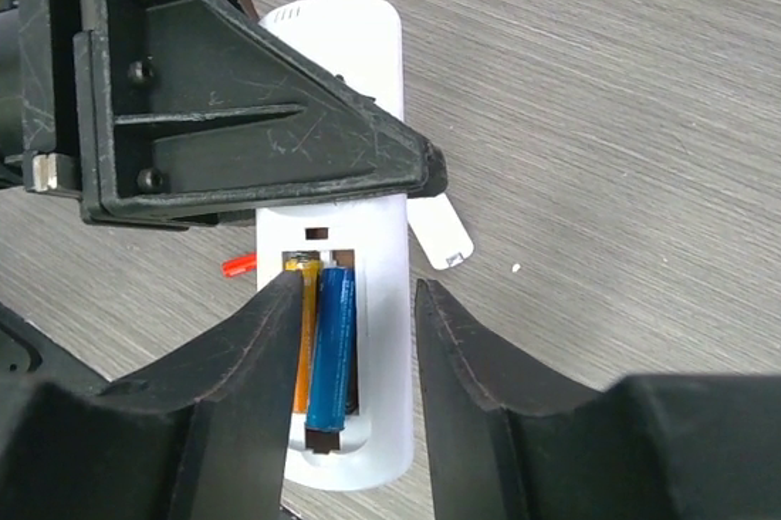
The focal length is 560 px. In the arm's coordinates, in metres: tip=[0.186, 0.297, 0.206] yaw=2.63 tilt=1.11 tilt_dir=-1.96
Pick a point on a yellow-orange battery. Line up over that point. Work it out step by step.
Yellow-orange battery: at (310, 264)
Spot straight below the gripper: (358, 290)
Gap right in the picture: about -0.013 m
Gap up in the picture: about 0.007 m
Picture right, in the arm's axes = (cos(yaw), sin(yaw)) = (cos(2.63), sin(2.63)) = (-0.872, 0.490)
Picture up, in the arm's axes = (-sin(yaw), cos(yaw)) = (-0.490, -0.872)
Move = gap right * picture right + gap up * picture up = -0.013 * (-0.872, 0.490) + 0.007 * (-0.490, -0.872) = (0.008, -0.012) m
Goal = tip + move = (0.186, 0.297) + (0.008, -0.012) = (0.194, 0.285) m
Distance to move = sqrt(0.008^2 + (-0.012)^2) = 0.014 m
Lined up already (within 0.02 m)? 0.014 < 0.02, so yes
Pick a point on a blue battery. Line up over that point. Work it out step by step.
Blue battery: at (331, 365)
Spot straight below the gripper: (358, 290)
Gap right in the picture: about -0.006 m
Gap up in the picture: about -0.020 m
Picture right, in the arm's axes = (cos(yaw), sin(yaw)) = (cos(2.63), sin(2.63)) = (-0.872, 0.490)
Picture up, in the arm's axes = (-sin(yaw), cos(yaw)) = (-0.490, -0.872)
Move = gap right * picture right + gap up * picture up = -0.006 * (-0.872, 0.490) + (-0.020) * (-0.490, -0.872) = (0.015, 0.015) m
Goal = tip + move = (0.186, 0.297) + (0.015, 0.015) = (0.201, 0.312) m
Distance to move = sqrt(0.015^2 + 0.015^2) = 0.021 m
Lined up already (within 0.02 m)? 0.021 >= 0.02, so no
